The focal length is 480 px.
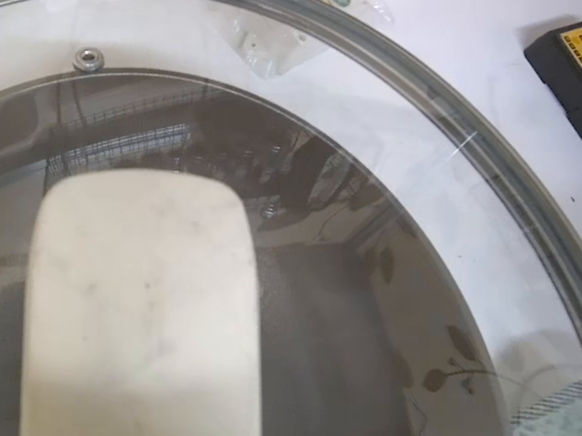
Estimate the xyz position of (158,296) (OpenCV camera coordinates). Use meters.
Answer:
(-0.024, 0.014, 0.086)

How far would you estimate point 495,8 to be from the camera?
548mm

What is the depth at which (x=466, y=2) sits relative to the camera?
0.531 metres

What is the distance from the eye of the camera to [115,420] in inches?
3.04

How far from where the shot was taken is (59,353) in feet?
0.249

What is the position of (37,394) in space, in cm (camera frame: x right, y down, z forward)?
(-4.2, 2.9, 7.3)

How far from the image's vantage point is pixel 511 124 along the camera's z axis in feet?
1.620

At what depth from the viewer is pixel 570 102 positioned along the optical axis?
0.522 meters

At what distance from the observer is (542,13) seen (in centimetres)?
58.0

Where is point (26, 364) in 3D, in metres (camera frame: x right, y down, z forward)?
(-0.046, 0.025, 0.075)

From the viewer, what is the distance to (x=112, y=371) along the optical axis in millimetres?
79

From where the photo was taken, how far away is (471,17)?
52.6 centimetres
